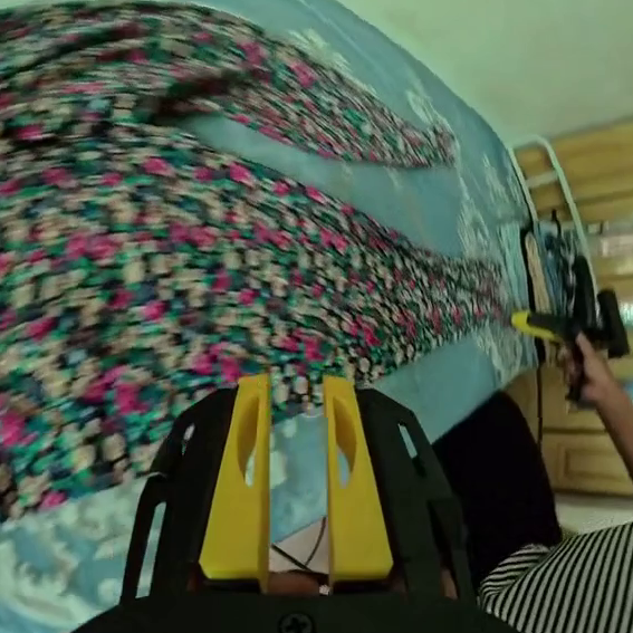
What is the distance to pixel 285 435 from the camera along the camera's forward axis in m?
0.260

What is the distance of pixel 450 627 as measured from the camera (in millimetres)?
35

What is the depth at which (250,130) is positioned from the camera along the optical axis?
1.047 feet

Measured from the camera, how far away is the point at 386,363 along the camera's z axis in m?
0.370

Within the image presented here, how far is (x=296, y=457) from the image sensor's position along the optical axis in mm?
262

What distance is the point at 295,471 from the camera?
0.845ft

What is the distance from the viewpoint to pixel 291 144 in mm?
360

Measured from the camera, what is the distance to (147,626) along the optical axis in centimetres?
3.2

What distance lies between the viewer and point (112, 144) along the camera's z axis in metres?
0.209
